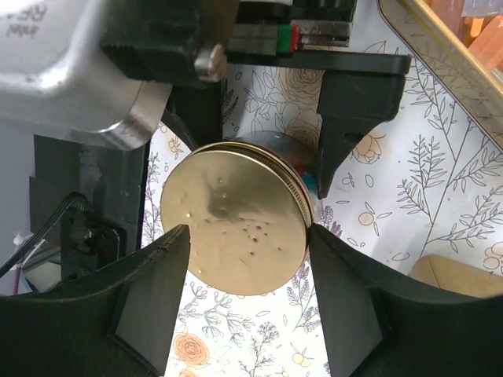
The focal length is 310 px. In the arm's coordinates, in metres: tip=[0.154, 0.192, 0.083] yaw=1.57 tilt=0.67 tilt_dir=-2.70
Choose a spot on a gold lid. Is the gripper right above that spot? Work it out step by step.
Gold lid: pixel (244, 204)
Where the gripper would land: (251, 229)
Gap right in the image ≈ -0.003 m
Gap up in the image ≈ 0.013 m
Image right, in the arm's axes = (cos(yaw), sin(yaw)) = (cos(1.57), sin(1.57)) = (0.001, 1.000)
Image up, in the arm's axes = (-sin(yaw), cos(yaw)) = (-1.000, 0.001)
Move = gap right × image right + gap up × image up = -0.003 × (0.001, 1.000) + 0.013 × (-1.000, 0.001) = (-0.013, -0.003) m
Goal = tip + move = (0.154, 0.192) + (-0.013, -0.003) = (0.141, 0.189) m
Length of the move = √((-0.013)² + (-0.003)²) = 0.013 m
Lined up (within 0.02 m)? 0.013 < 0.02, so yes
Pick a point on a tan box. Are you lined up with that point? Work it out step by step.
Tan box: pixel (477, 88)
Where the gripper would land: (251, 229)
Gap right in the image ≈ 0.093 m
Gap up in the image ≈ 0.067 m
Image right, in the arm's axes = (cos(yaw), sin(yaw)) = (cos(1.57), sin(1.57)) = (0.001, 1.000)
Image up, in the arm's axes = (-sin(yaw), cos(yaw)) = (-1.000, 0.001)
Move = gap right × image right + gap up × image up = 0.093 × (0.001, 1.000) + 0.067 × (-1.000, 0.001) = (-0.067, 0.093) m
Goal = tip + move = (0.154, 0.192) + (-0.067, 0.093) = (0.087, 0.285) m
Length of the move = √((-0.067)² + 0.093²) = 0.115 m
Lined up (within 0.02 m)? 0.115 ≥ 0.02, so no
